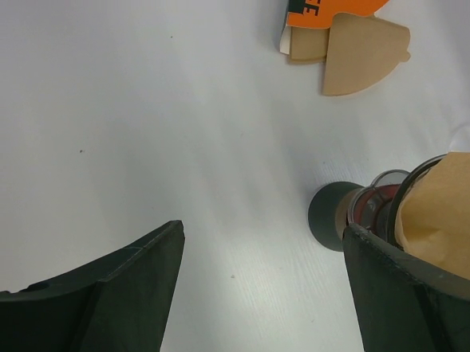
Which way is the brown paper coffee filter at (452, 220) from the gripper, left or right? right
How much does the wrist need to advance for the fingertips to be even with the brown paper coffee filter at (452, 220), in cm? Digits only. 5.8
